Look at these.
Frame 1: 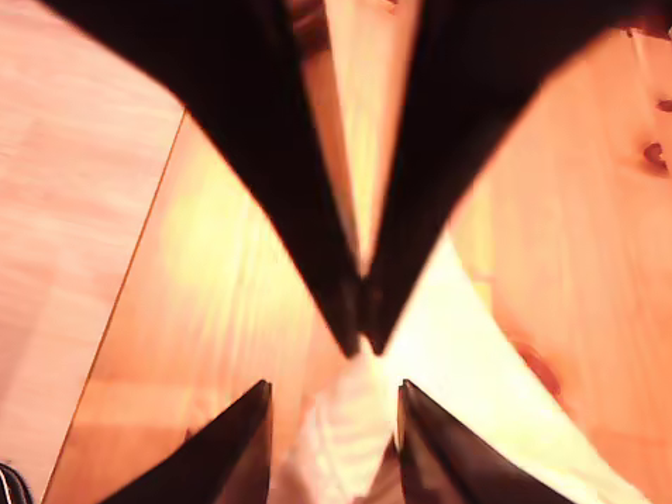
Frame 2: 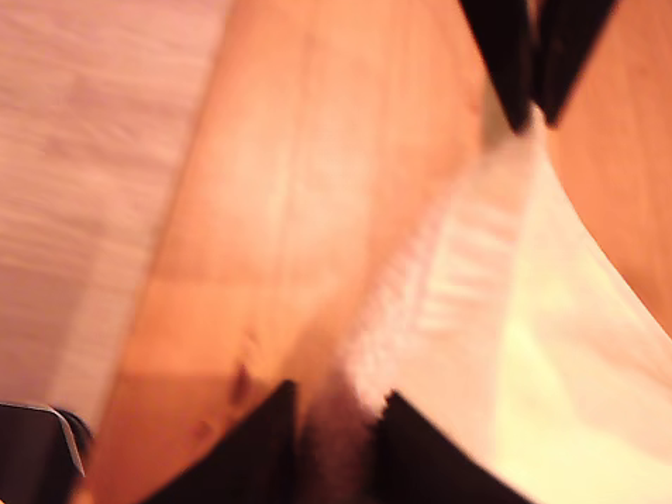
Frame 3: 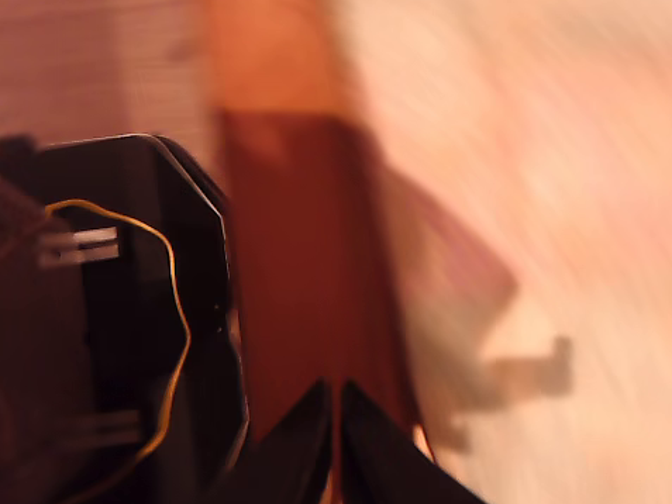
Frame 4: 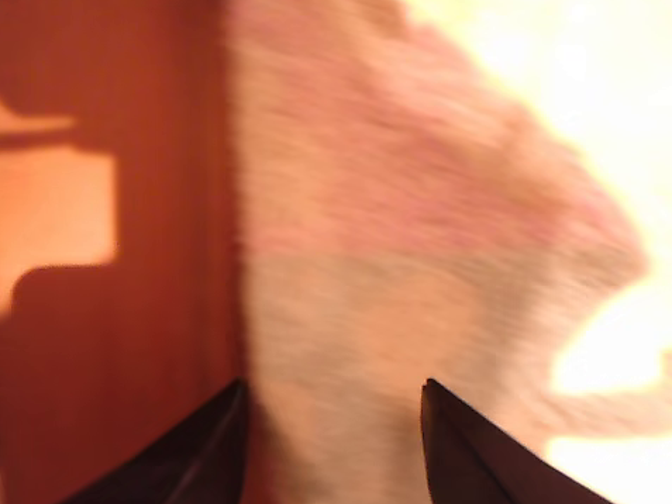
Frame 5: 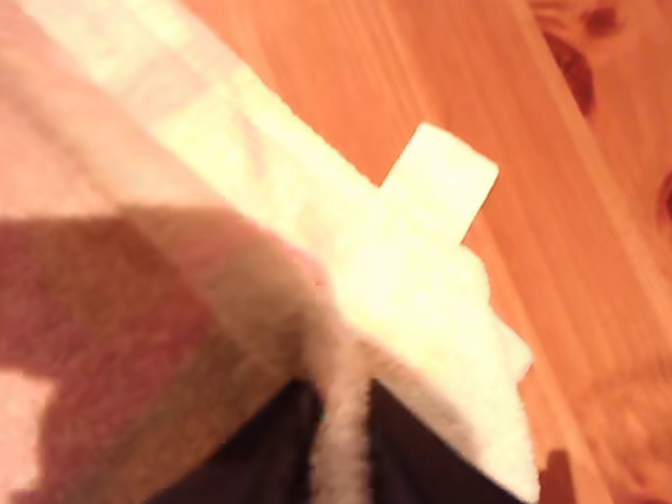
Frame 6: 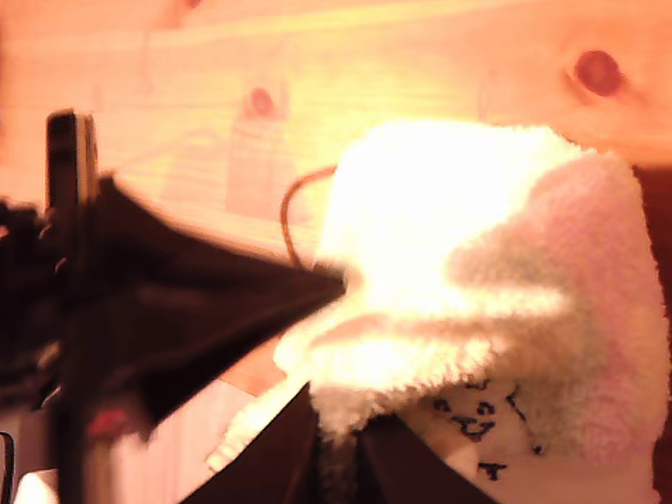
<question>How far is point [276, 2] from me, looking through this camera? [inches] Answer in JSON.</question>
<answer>{"value_in": 11.8}</answer>
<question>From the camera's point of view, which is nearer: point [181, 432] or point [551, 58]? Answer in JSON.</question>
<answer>{"value": "point [551, 58]"}</answer>
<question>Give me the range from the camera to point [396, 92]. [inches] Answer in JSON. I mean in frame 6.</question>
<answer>{"value_in": 9.9}</answer>
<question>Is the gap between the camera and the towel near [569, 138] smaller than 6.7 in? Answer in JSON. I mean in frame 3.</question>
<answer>{"value": false}</answer>
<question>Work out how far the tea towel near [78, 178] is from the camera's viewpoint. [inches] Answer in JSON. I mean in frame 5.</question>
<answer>{"value_in": 6.1}</answer>
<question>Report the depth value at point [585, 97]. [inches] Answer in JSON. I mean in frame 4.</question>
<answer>{"value_in": 5.8}</answer>
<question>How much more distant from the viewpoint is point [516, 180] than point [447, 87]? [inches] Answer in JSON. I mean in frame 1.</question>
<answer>{"value_in": 12.6}</answer>
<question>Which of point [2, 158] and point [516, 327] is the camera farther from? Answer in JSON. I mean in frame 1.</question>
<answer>{"value": "point [2, 158]"}</answer>
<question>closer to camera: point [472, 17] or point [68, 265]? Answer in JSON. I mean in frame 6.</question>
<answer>{"value": "point [68, 265]"}</answer>
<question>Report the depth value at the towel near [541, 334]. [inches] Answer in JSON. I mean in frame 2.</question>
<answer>{"value_in": 10.4}</answer>
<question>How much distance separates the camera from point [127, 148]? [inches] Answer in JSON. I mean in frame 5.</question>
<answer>{"value_in": 6.5}</answer>
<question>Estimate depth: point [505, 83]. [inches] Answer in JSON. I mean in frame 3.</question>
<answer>{"value_in": 9.2}</answer>
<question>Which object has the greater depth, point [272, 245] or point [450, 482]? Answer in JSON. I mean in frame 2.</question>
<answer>{"value": "point [272, 245]"}</answer>
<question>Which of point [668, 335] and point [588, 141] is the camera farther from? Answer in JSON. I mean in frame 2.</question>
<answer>{"value": "point [588, 141]"}</answer>
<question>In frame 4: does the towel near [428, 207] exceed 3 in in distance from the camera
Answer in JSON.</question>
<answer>{"value": true}</answer>
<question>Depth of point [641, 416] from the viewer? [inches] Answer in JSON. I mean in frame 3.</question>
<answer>{"value_in": 8.8}</answer>
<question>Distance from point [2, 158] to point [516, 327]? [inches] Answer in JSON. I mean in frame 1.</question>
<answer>{"value_in": 47.2}</answer>
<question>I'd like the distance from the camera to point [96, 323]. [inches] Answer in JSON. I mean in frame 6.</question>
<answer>{"value_in": 7.1}</answer>
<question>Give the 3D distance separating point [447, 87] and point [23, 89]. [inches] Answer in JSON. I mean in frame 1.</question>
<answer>{"value_in": 58.5}</answer>
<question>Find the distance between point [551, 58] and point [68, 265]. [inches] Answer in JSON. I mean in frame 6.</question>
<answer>{"value_in": 6.5}</answer>
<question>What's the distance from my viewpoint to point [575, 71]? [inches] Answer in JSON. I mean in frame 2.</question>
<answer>{"value_in": 4.2}</answer>
